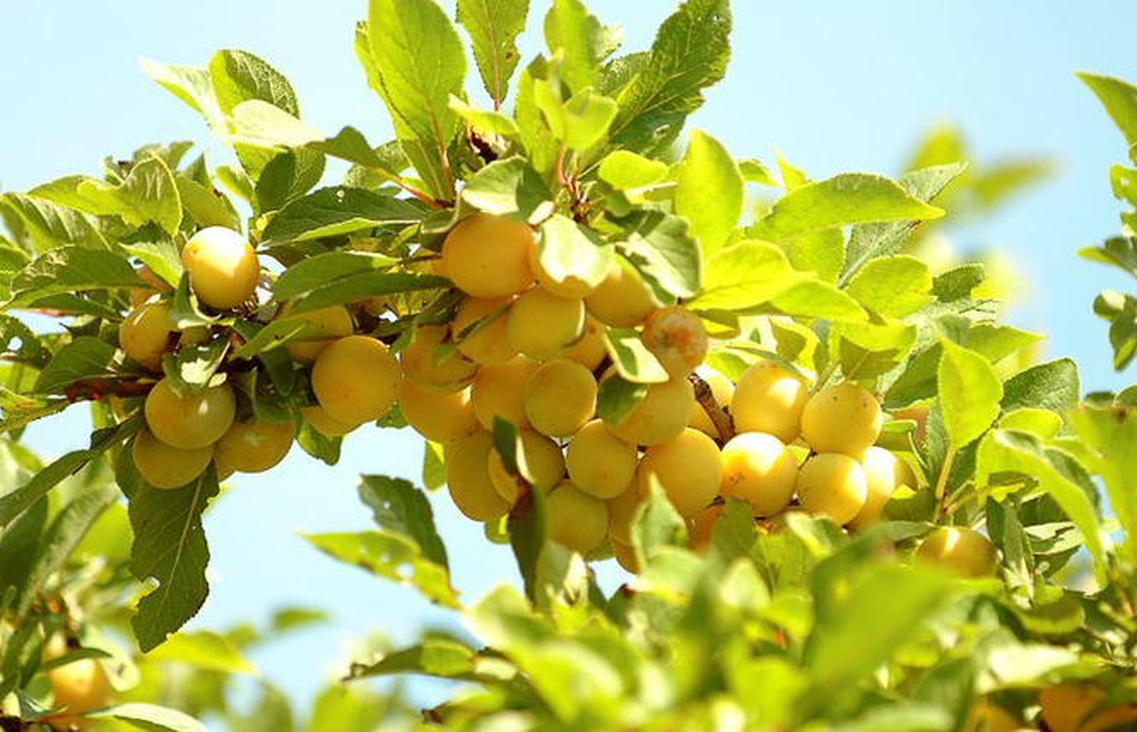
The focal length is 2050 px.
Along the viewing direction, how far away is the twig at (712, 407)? 602 mm
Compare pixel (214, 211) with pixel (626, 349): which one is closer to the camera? pixel (626, 349)
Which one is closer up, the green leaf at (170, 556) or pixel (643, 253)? pixel (643, 253)
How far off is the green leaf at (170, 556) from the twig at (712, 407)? 178 mm
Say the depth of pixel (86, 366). 603 mm
